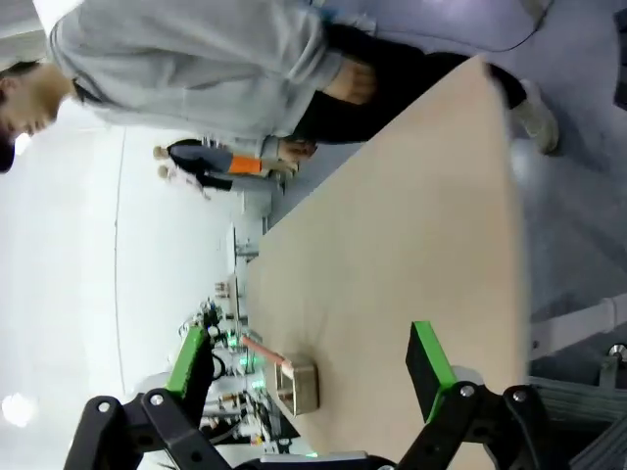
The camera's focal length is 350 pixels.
From the camera, how far is the pan at (296, 385)? About 687 millimetres from the camera.
Depth to the spot at pixel (536, 207), please. It's about 1125 millimetres away.
Please tell me the depth of the spot at pixel (384, 399) as seen from the camera. Looks like 454 millimetres.
Which object, the spot at pixel (210, 455) or the spot at pixel (581, 404), has more distance to the camera? The spot at pixel (581, 404), I'd say.
If I'm looking through this camera, how far away is the spot at pixel (62, 432)? It's about 4075 millimetres away.
How far from the camera would you say the spot at pixel (160, 140) is? The depth is 5448 millimetres.
